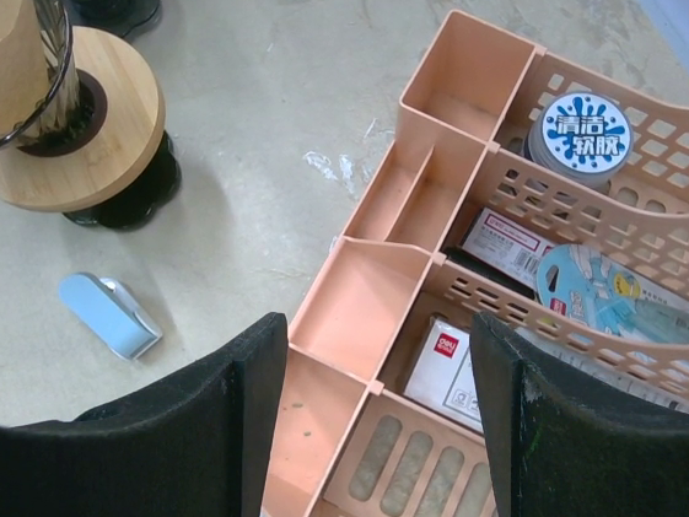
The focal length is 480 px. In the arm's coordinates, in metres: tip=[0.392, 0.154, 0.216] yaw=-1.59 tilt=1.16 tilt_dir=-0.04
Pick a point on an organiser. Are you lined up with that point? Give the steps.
Organiser: pixel (377, 478)
Spot straight below the gripper: (368, 365)
Offset right in the image ~ 0.007 m
Offset up in the image ~ -0.074 m
Image right, in the arm's axes = (cos(yaw), sin(yaw)) = (cos(-1.59), sin(-1.59)) = (-0.019, -1.000)
Image up, in the arm's axes = (-sin(yaw), cos(yaw)) = (1.000, -0.019)
Move = offset right * image right + offset up * image up = 0.007 * (-0.019, -1.000) + (-0.074) * (1.000, -0.019) = (-0.074, -0.006) m
Target = tip + move = (0.392, 0.154) + (-0.074, -0.006) = (0.318, 0.148) m
Length of the move = sqrt((-0.074)**2 + (-0.006)**2) = 0.074 m
Lined up (within 0.02 m)? 0.074 >= 0.02, so no
